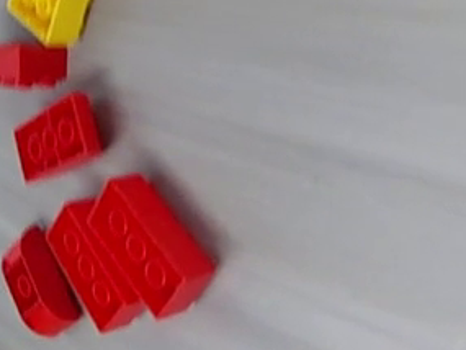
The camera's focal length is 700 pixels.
1. If a pan meant to centre the red lego at x=136, y=226 went the wrong way, which edge of the view would the red lego at x=136, y=226 drift toward, right or left? Format: JSON
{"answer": "left"}
2. Which side of the photo is the red lego at x=136, y=226 not on, right or left? Format: JSON
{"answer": "right"}
